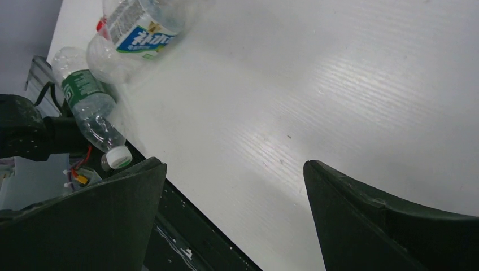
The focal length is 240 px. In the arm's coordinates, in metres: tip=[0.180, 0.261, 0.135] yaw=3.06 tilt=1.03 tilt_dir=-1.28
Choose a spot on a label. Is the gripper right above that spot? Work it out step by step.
Label: at (80, 84)
Where the gripper would land: (295, 157)
Offset right in the picture ≈ -0.315 m
Offset up in the picture ≈ 0.103 m
Picture right, in the arm's axes = (cos(yaw), sin(yaw)) = (cos(3.06), sin(3.06)) = (-0.997, 0.082)
Picture up, in the arm's axes = (-sin(yaw), cos(yaw)) = (-0.082, -0.997)
Move = offset right × picture right + offset up × picture up = -0.315 × (-0.997, 0.082) + 0.103 × (-0.082, -0.997) = (0.306, -0.129) m
Target = tip + move = (0.180, 0.261) + (0.306, -0.129) = (0.486, 0.132) m
Length of the move = √(0.306² + (-0.129)²) = 0.332 m
Lined up (within 0.02 m)? 0.332 ≥ 0.02, so no
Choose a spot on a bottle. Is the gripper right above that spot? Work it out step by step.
Bottle: at (90, 101)
Where the gripper would land: (295, 157)
Offset right in the picture ≈ -0.294 m
Offset up in the picture ≈ 0.075 m
Picture right, in the arm's axes = (cos(yaw), sin(yaw)) = (cos(3.06), sin(3.06)) = (-0.997, 0.082)
Picture up, in the arm's axes = (-sin(yaw), cos(yaw)) = (-0.082, -0.997)
Move = offset right × picture right + offset up × picture up = -0.294 × (-0.997, 0.082) + 0.075 × (-0.082, -0.997) = (0.287, -0.099) m
Target = tip + move = (0.180, 0.261) + (0.287, -0.099) = (0.467, 0.162) m
Length of the move = √(0.287² + (-0.099)²) = 0.304 m
Lined up (within 0.02 m)? 0.304 ≥ 0.02, so no
